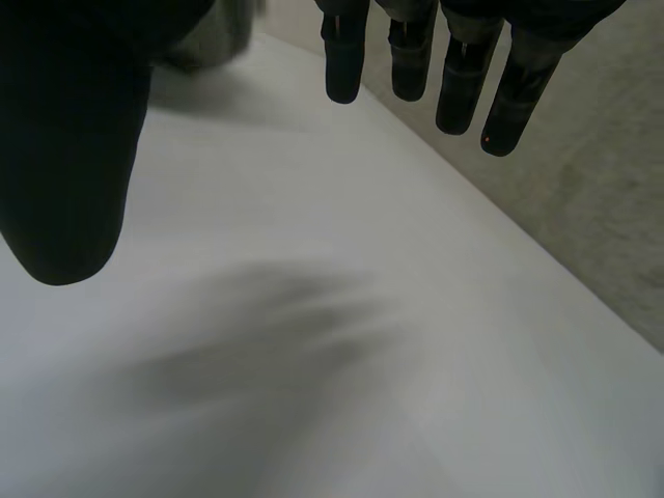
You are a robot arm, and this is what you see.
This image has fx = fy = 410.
Input: Which is nearer in depth, the spot at pixel <197, 296> or the spot at pixel <196, 474>?
Output: The spot at pixel <196, 474>
Input: How much more distant from the viewpoint is the spot at pixel <222, 76> than the spot at pixel <32, 365>? Roughly is fine. Don't use digits.
Output: Thirty-two centimetres
Input: distance from camera to the spot at pixel <450, 384>? Roughly is fine. Don't use digits.
Output: Twenty-six centimetres
Input: How far is the spot at pixel <196, 474> away from the spot at pixel <195, 417>? Roughly is fine. Don't use digits.
Output: Two centimetres
Input: Check whether the distance from the camera to the spot at pixel <104, 338> exceeds 7 centimetres.
Output: Yes
Input: Say the depth of the spot at pixel <195, 417>. Roughly is fine. Don't use digits.
Output: Seventeen centimetres
Input: Give an estimate of the distance between the spot at pixel <197, 296> and the spot at pixel <32, 365>. Roughly is fine. Don't use digits.
Output: Eight centimetres
